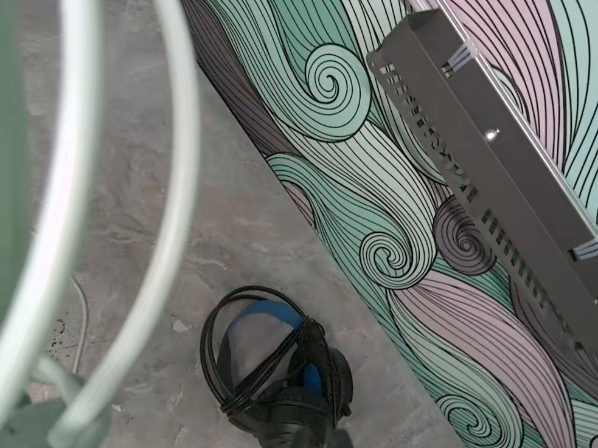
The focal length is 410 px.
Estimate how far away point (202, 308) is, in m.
0.578
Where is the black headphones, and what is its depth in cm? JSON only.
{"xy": [283, 408], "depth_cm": 49.8}
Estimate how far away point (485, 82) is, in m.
0.509
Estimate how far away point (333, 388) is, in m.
0.541
